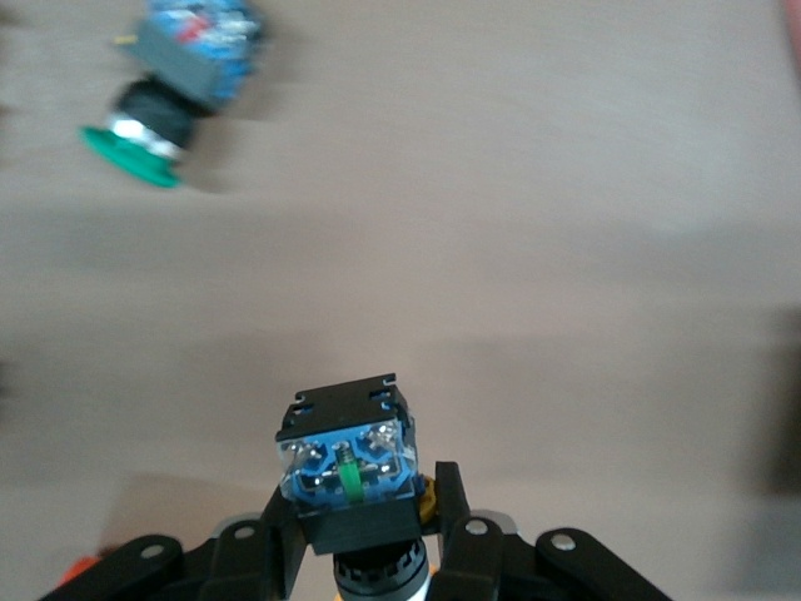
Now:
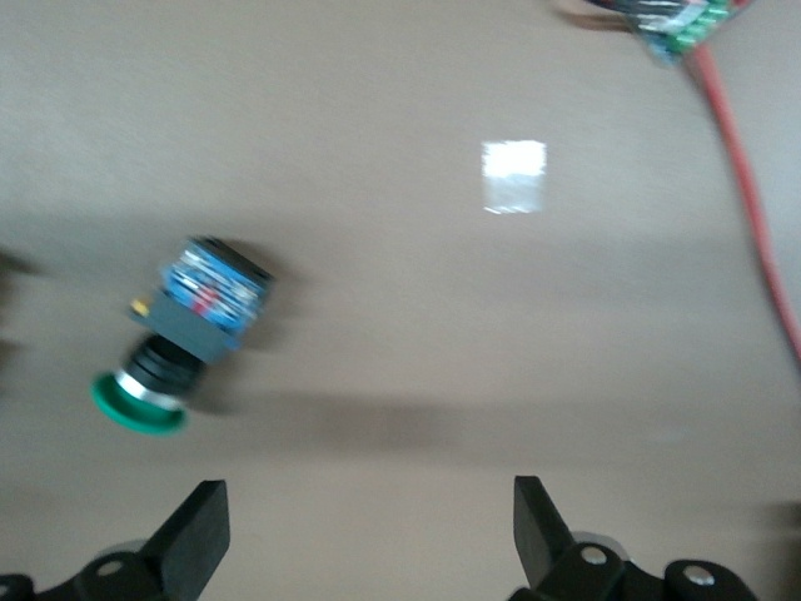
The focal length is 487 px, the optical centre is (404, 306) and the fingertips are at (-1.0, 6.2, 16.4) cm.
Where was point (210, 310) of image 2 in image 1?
[200, 41]
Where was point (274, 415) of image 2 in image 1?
[272, 192]
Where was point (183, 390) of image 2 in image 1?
[176, 138]
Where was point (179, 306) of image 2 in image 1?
[168, 37]
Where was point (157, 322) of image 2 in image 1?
[147, 50]
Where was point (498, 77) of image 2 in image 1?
out of view
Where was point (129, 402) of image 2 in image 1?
[122, 146]
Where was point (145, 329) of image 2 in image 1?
[132, 77]
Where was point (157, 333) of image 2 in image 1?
[145, 74]
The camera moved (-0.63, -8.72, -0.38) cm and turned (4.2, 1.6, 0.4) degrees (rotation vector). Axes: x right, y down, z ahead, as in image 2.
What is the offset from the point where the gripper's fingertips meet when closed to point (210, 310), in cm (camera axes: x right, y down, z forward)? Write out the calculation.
Match in image 1: (200, 41)
Lens distortion: small
Without the rotation = (200, 41) rotated by (-4.2, -1.6, -0.4) degrees = (190, 84)
Shift in y = 84 - 310 = -226 px
Pixels from centre = 84 - 306 = -222 px
Depth = (focal length * move down - pixels from centre * move ahead) / shift = (487 * (-8.72) - (-222) * (-0.38)) / (-226) = (-4246.64 - 84.36) / (-226) = -4331 / (-226) = 19.2 cm
Right of the camera = (x - centre x) * depth / focal length = (210 - 404) * 19.2 / 487 = -7.6 cm
Down from the camera = (y - centre y) * depth / focal length = (310 - 306) * 19.2 / 487 = 0.2 cm
Offset = (right, down, depth) - fingertips = (-7.6, 0.2, 19.2) - (-1.0, 6.2, 16.4) = (-6.6, -6.0, 2.8) cm
Is that point where the fingertips would close? no
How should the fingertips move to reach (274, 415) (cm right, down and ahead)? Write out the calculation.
Match in image 1: (272, 192)
Lens distortion: small
Without the rotation = (272, 192) rotated by (-4.2, -1.6, -0.4) degrees = (259, 229)
Shift in y = 229 - 415 = -186 px
Pixels from centre = 229 - 306 = -77 px
Depth = (focal length * move down - pixels from centre * move ahead) / shift = (487 * (-8.72) - (-77) * (-0.38)) / (-186) = (-4246.64 - 29.26) / (-186) = -4275.9 / (-186) = 23.0 cm
Right of the camera = (x - centre x) * depth / focal length = (274 - 404) * 23.0 / 487 = -6.1 cm
Down from the camera = (y - centre y) * depth / focal length = (415 - 306) * 23.0 / 487 = 5.1 cm
Offset = (right, down, depth) - fingertips = (-6.1, 5.1, 23.0) - (-1.0, 6.2, 16.4) = (-5.1, -1.1, 6.6) cm
Is that point where the fingertips would close? no
